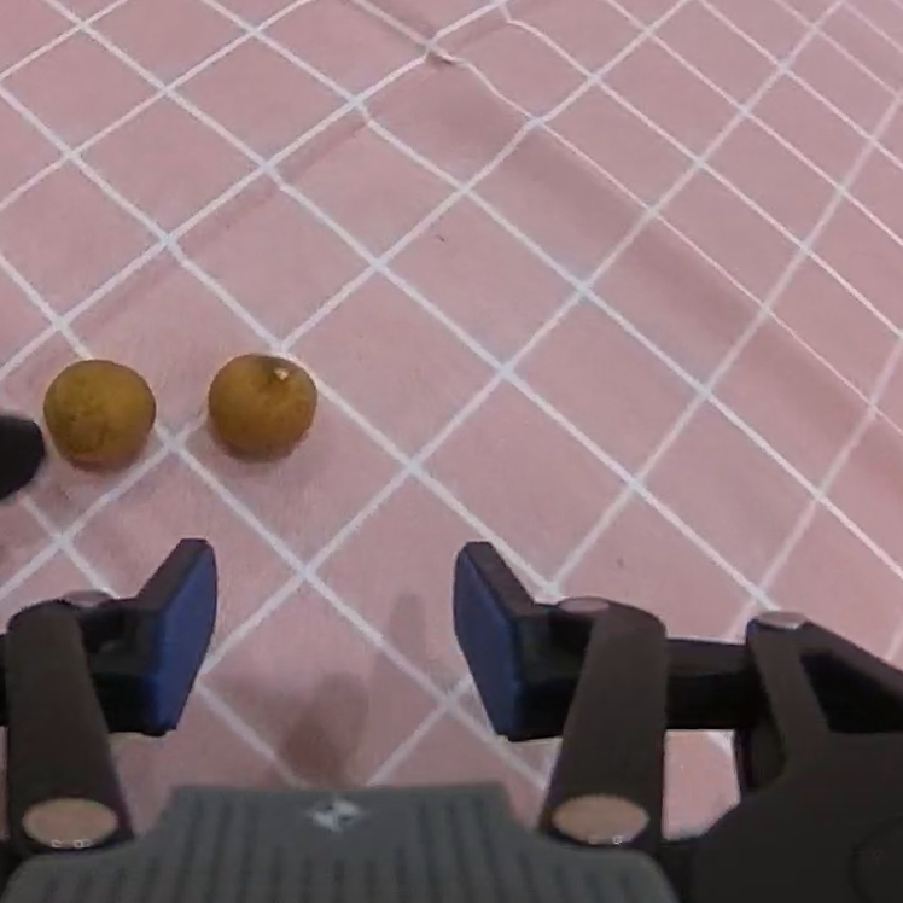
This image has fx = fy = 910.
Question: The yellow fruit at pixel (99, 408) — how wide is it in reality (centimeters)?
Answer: I'd say 2.7 centimeters.

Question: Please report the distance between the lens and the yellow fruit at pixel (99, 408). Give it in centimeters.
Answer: Around 20.9 centimeters.

